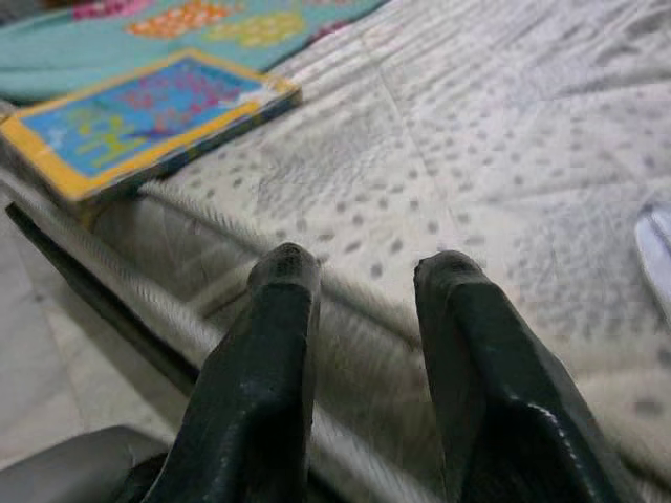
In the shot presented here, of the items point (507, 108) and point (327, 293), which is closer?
point (327, 293)

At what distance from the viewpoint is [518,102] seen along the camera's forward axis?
0.29 metres

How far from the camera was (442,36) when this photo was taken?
41.4 centimetres

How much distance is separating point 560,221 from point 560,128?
9.3 cm

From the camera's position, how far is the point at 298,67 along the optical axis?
1.329 feet

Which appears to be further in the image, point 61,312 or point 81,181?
point 61,312

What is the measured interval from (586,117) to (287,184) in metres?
0.19

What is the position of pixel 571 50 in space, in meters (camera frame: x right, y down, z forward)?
(0.197, -0.166, 0.349)

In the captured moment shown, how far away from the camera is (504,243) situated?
0.20 meters

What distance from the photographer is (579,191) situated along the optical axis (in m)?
0.22

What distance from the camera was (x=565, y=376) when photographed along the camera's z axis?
0.211 feet

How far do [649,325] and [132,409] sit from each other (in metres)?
0.68

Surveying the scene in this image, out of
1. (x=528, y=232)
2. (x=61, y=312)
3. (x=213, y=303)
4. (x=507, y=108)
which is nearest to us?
(x=528, y=232)

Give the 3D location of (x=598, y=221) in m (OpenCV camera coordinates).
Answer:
(0.124, -0.014, 0.199)

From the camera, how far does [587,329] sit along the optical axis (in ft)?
0.52

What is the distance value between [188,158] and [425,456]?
0.23m

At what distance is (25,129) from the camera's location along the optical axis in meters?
0.33

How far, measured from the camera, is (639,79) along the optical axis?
29.6 cm

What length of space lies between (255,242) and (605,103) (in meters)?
0.24

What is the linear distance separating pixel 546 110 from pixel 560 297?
0.17m

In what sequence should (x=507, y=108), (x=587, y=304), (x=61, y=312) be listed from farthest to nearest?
(x=61, y=312)
(x=507, y=108)
(x=587, y=304)

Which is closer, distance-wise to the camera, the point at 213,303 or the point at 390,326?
the point at 390,326

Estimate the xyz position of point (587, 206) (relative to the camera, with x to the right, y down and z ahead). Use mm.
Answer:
(124, -22, 207)
